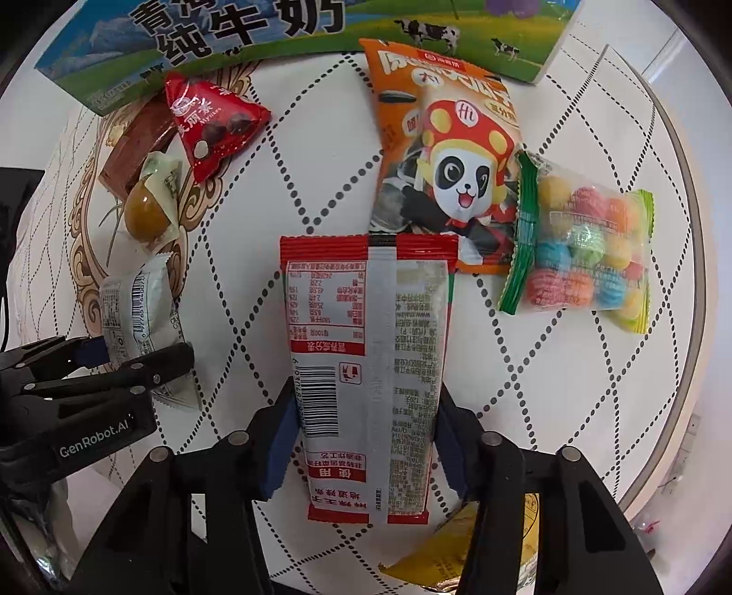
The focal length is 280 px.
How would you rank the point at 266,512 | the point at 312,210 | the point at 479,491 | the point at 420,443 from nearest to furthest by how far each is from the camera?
the point at 479,491 < the point at 420,443 < the point at 312,210 < the point at 266,512

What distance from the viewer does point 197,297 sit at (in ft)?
0.466

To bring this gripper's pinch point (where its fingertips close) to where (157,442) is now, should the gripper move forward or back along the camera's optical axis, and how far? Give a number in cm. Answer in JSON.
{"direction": "forward", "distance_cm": 4.1}

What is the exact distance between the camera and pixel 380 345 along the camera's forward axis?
0.306 feet

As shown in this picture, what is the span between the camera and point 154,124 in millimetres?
135

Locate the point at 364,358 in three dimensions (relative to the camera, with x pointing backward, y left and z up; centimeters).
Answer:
(-9.5, 0.0, -1.6)

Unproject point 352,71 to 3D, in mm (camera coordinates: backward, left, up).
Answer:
(-111, 6, 129)

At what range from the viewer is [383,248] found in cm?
8.7

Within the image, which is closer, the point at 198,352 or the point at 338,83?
the point at 338,83

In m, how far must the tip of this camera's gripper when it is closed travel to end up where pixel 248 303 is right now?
0.072

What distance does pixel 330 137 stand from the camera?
0.379 feet

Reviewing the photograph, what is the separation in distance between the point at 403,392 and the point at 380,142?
0.108 metres

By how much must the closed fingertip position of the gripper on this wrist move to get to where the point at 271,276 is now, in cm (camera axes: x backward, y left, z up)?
(-0.1, 4.5, 5.3)

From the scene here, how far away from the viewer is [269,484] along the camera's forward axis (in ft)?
0.213

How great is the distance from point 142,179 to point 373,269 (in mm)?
174

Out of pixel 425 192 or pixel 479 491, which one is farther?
pixel 425 192

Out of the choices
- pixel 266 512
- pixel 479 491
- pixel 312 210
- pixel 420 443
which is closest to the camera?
pixel 479 491

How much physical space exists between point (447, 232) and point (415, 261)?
0.029 metres

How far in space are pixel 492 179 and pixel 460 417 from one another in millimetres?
94

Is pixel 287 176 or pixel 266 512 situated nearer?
pixel 287 176

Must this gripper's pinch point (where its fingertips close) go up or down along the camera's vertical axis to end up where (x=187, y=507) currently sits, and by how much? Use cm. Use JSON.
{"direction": "down", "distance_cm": 2.0}

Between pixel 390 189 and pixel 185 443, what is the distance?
0.211 meters

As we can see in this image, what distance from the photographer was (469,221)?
104 millimetres

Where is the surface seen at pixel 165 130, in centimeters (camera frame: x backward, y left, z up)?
(-13.7, 14.6, 13.4)

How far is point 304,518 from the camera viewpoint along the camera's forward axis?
14.2cm

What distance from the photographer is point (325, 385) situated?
0.324 feet
